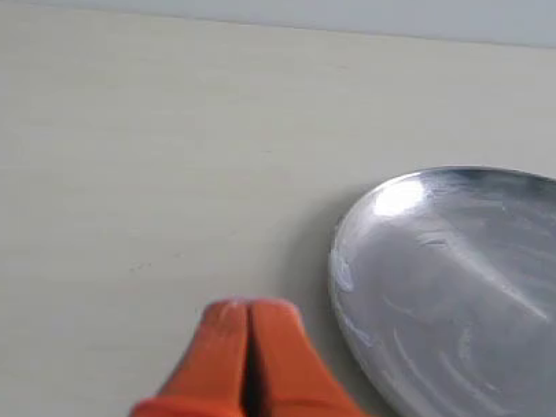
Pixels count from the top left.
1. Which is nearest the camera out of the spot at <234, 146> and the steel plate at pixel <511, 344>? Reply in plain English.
In the depth comparison of the spot at <234, 146> and the steel plate at pixel <511, 344>, the closer one is the steel plate at pixel <511, 344>.
